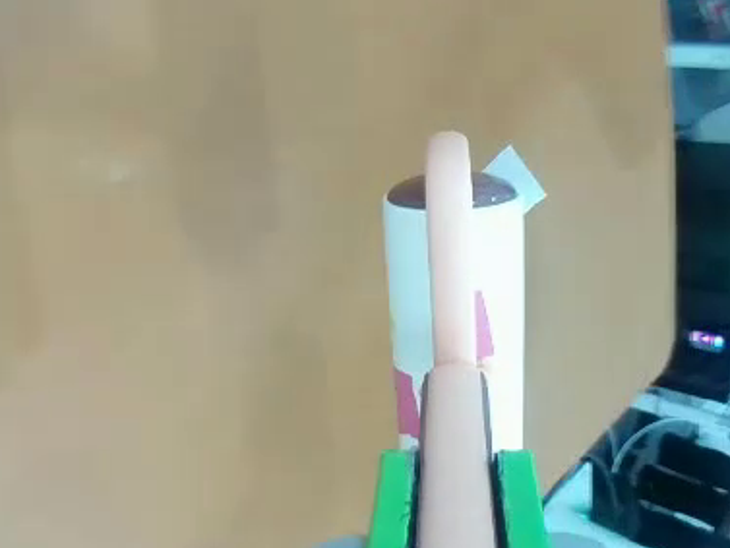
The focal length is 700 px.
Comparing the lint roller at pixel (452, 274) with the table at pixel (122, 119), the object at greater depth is the table.
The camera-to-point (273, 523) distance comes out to 0.38 metres.
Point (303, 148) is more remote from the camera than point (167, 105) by 0.06 metres.
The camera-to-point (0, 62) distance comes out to 0.24 metres.
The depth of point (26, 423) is 0.27 metres.
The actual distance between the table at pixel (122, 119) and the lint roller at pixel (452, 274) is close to 0.19 metres.
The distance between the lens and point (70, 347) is 0.28 metres.
